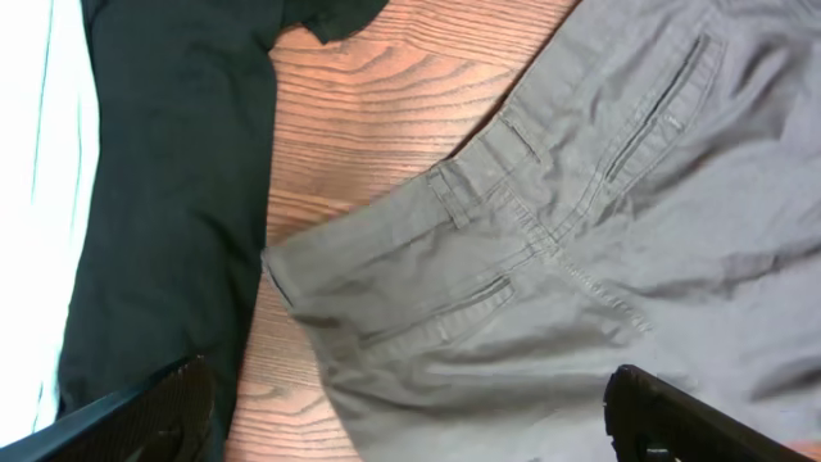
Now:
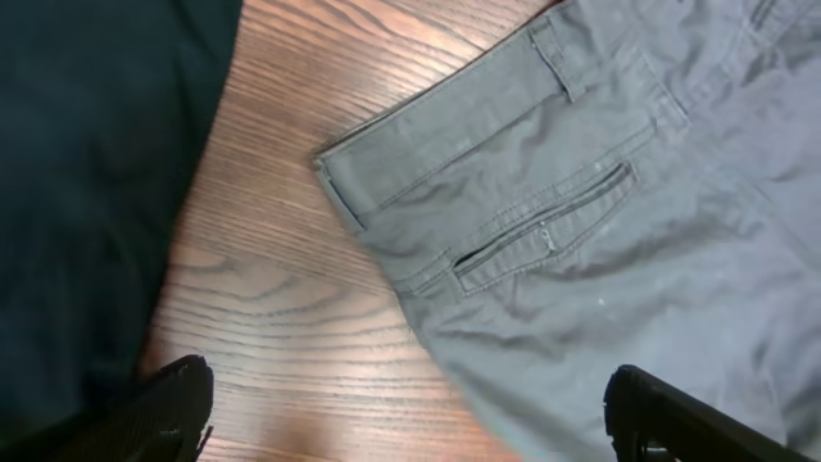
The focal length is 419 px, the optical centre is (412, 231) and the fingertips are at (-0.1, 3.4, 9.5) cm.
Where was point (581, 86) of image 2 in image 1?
[466, 218]
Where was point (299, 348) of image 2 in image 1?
[333, 447]
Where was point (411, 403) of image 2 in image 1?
out of view
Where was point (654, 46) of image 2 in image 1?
[523, 192]
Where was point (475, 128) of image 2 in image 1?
[384, 243]
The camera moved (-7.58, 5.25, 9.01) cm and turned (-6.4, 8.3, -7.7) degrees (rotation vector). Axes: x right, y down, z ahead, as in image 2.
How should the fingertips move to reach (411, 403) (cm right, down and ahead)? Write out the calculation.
In image 1: out of view, so can't triangulate
Depth by eye ≈ 28.5 cm
Right of the camera = (x - centre x) * depth / focal length = (411 - 412) * 28.5 / 419 = -0.1 cm
Down from the camera = (y - centre y) * depth / focal length = (403 - 231) * 28.5 / 419 = 11.7 cm
Offset = (right, down, depth) - fingertips = (-0.1, 11.7, 28.5) - (-0.1, 3.4, 9.5) = (0.0, 8.3, 19.0) cm
Is that point where the fingertips would close? no
